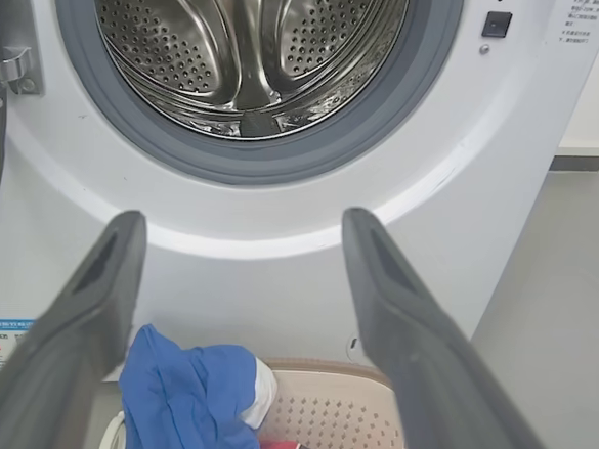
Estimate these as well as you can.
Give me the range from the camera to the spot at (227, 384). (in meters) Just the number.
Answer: 0.490
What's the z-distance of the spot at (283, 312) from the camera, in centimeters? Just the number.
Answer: 59.4
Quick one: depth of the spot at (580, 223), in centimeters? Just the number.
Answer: 112.5
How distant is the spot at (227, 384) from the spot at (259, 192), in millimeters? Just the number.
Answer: 190
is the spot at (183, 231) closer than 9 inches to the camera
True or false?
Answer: False
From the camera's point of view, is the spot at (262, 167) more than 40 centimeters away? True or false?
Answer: True
